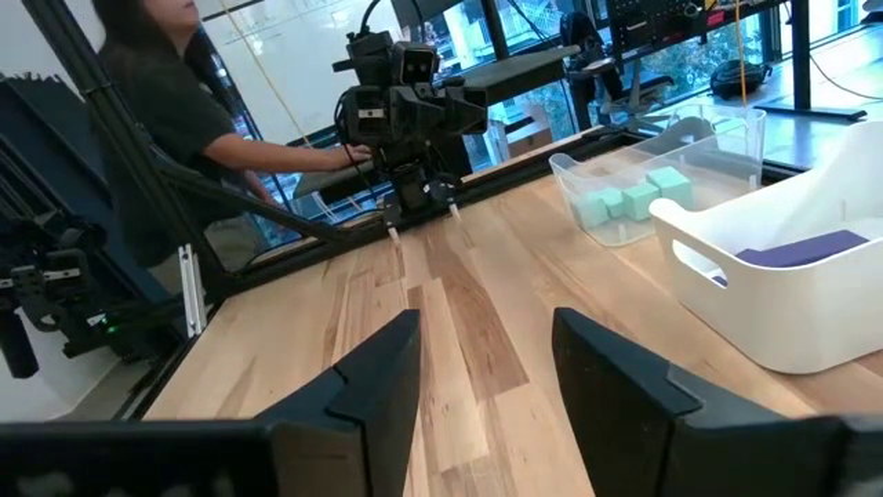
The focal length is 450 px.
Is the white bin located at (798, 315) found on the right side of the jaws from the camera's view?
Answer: yep
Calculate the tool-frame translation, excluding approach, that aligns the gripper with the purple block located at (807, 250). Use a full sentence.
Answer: Aligning the claw with the purple block located at (807, 250) in the gripper's own frame takes 9.5 inches right and 2.1 inches down.
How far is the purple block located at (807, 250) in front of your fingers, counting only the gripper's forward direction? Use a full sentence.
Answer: Along the gripper's pointing direction, the purple block located at (807, 250) lies ahead of the fingertips by 7.7 inches.
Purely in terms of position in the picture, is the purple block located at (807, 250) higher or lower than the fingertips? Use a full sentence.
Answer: The purple block located at (807, 250) is higher in the picture.
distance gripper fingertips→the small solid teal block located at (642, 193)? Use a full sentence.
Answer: The small solid teal block located at (642, 193) is located 15.1 inches from the end effector's fingertips.
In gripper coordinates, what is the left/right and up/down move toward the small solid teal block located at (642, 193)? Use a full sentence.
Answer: The alignment correction needed for the small solid teal block located at (642, 193) in the gripper frame is 7.1 inches right and 1.9 inches down.
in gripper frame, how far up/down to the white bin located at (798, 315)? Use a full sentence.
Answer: For the arm to point straight at the white bin located at (798, 315), its up/down shift in the gripper's own frame is 2.5 inches down.
